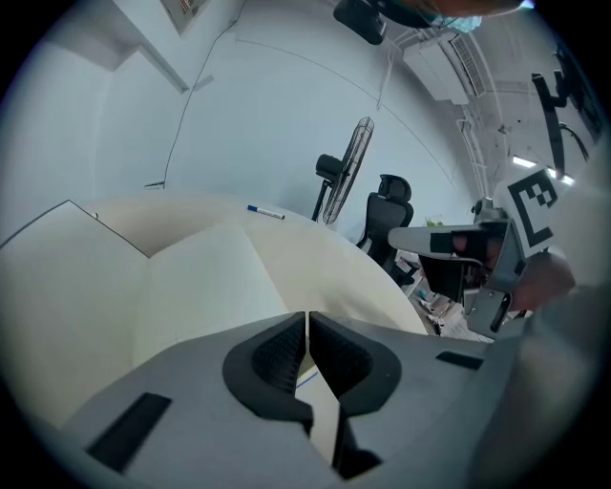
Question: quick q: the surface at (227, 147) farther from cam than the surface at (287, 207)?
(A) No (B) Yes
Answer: (A)

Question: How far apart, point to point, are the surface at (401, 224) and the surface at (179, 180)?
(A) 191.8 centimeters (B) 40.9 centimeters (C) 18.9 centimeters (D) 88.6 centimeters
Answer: (A)

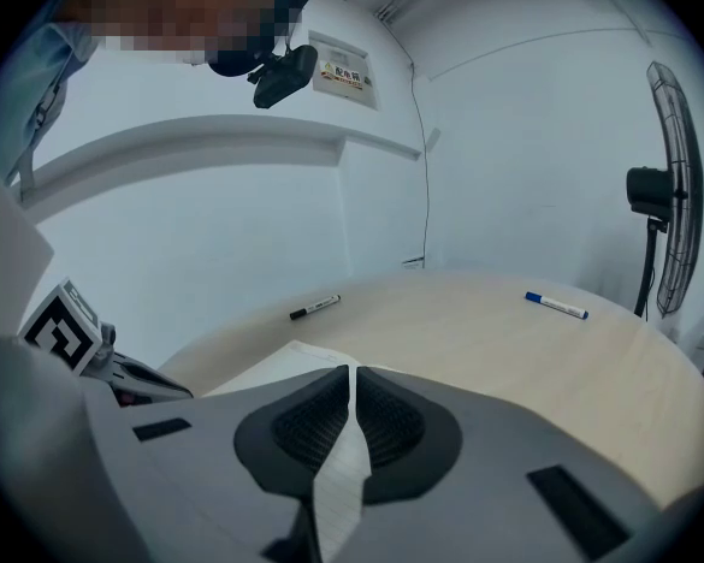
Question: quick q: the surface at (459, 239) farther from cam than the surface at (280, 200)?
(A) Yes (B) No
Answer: (A)

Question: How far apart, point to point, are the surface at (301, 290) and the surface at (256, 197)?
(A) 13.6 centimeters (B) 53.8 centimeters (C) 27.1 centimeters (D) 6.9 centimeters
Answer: (B)

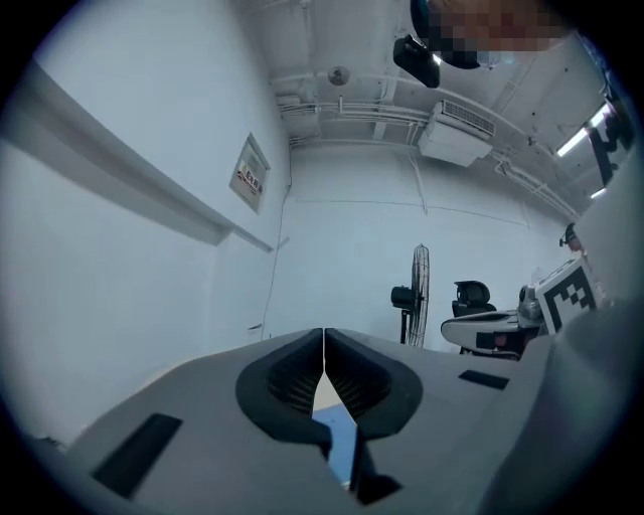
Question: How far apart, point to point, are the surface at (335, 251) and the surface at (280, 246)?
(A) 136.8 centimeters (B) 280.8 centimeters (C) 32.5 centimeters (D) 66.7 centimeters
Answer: (D)

